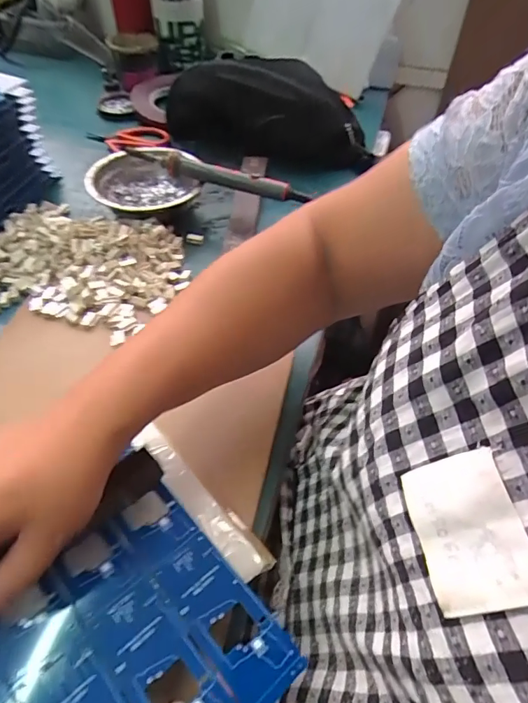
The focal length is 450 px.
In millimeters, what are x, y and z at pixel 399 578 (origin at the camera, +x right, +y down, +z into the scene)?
(60, 100, 192)

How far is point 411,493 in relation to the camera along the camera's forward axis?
193 millimetres

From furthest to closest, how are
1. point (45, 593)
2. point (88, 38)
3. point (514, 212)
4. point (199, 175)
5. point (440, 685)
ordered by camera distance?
point (88, 38)
point (199, 175)
point (45, 593)
point (514, 212)
point (440, 685)

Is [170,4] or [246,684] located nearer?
[246,684]

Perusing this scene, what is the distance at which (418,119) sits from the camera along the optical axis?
0.75m

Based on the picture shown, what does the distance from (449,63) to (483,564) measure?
0.77m

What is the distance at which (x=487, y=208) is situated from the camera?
211 mm

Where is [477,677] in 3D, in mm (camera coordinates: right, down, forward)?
(76, 116, 153)

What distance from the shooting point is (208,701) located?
223 mm

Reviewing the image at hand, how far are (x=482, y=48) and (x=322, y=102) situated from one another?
1.313ft

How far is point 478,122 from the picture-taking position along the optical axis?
0.747ft

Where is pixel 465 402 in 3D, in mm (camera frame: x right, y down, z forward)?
(87, 22, 192)

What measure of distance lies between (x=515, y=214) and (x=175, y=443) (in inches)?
10.12

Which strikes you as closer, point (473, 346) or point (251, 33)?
point (473, 346)

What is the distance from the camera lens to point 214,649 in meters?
0.24

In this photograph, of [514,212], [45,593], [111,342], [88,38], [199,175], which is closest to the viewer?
[514,212]

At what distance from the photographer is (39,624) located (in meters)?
0.24

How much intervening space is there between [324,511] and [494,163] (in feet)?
0.75

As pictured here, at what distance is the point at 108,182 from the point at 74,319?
0.642 feet

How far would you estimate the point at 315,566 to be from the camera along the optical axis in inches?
11.45

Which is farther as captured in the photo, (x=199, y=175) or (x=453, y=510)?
(x=199, y=175)

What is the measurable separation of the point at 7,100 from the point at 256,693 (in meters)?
0.58

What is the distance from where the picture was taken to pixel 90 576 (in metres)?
0.26
